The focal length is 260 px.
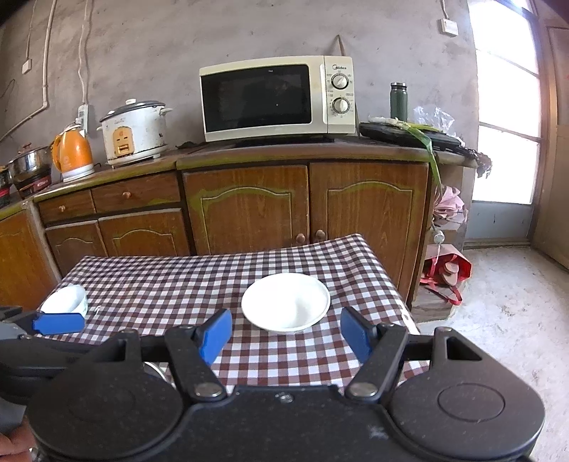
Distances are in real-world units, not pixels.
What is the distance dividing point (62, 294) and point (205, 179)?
50.8 centimetres

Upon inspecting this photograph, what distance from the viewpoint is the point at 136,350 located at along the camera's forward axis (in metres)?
0.070

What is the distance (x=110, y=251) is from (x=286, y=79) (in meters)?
0.861

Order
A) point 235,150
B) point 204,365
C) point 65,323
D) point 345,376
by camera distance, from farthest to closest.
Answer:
point 235,150
point 345,376
point 65,323
point 204,365

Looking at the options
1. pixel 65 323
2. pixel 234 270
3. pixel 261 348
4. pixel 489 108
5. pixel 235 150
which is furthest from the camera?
pixel 489 108

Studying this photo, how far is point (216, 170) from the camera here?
715 millimetres

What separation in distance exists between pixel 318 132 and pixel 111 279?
0.718 m

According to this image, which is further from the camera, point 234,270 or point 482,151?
point 482,151

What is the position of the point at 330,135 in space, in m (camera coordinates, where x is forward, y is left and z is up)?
(0.783, -0.143, 0.362)

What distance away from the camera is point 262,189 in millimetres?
739

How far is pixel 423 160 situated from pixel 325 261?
1.387 feet

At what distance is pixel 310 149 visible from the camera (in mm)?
680

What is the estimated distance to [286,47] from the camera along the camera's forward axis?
3.024 ft

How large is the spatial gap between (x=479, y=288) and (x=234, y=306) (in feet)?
4.224

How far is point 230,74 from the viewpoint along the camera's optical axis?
0.646 meters

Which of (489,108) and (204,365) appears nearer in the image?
(204,365)

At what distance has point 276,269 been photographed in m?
0.612

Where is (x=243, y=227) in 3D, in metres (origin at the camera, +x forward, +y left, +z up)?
(0.794, 0.129, 0.063)

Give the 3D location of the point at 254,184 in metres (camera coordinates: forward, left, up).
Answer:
(0.732, 0.090, 0.182)

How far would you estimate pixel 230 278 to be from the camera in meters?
0.585

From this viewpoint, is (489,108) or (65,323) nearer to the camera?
(65,323)

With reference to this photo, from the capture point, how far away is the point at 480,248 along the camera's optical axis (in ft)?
4.763

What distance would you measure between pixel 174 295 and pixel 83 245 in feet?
2.141
